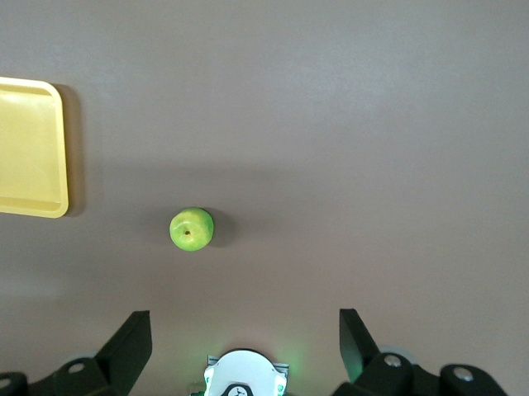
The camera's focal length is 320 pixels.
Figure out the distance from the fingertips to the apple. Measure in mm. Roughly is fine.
~439 mm
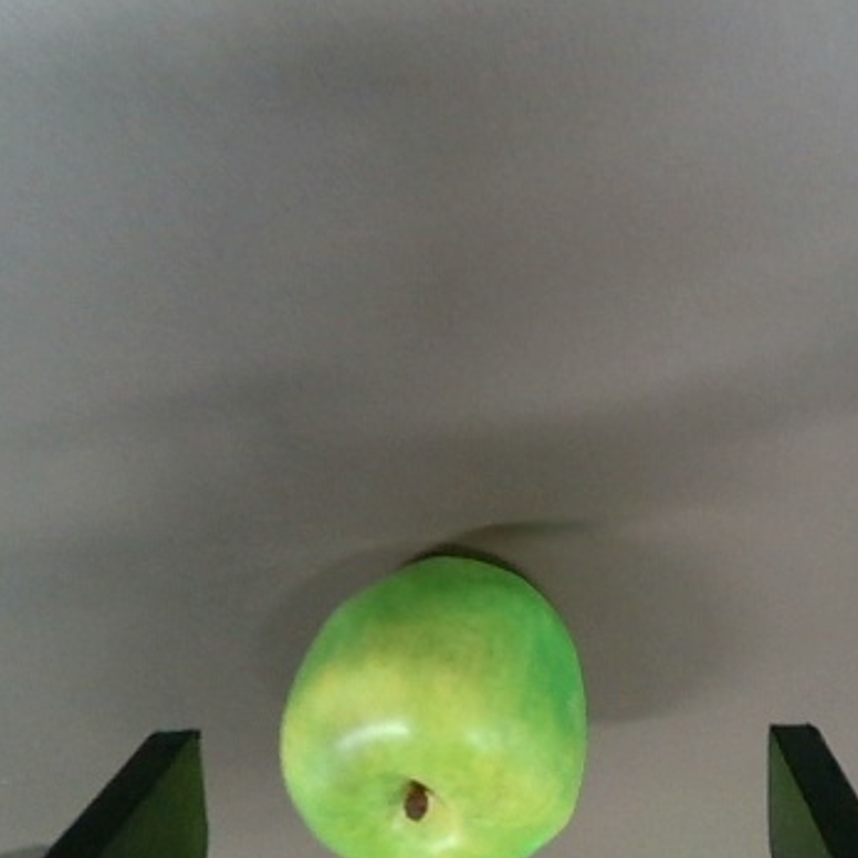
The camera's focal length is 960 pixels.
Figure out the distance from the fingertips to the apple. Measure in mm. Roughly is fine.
~68 mm
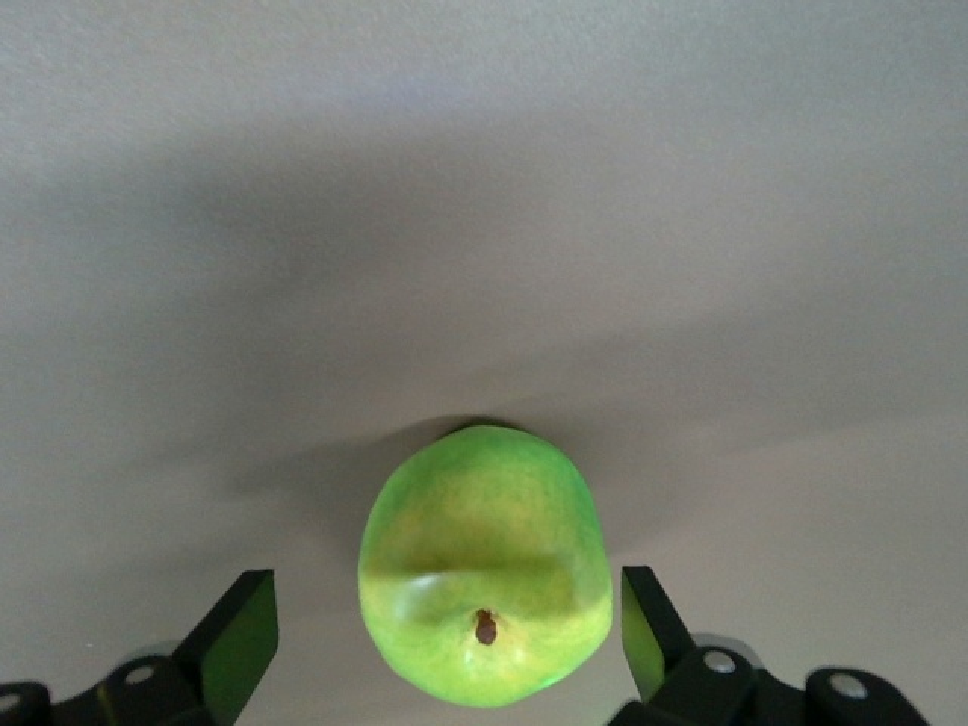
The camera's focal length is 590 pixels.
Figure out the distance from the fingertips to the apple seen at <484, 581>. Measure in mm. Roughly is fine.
~14 mm
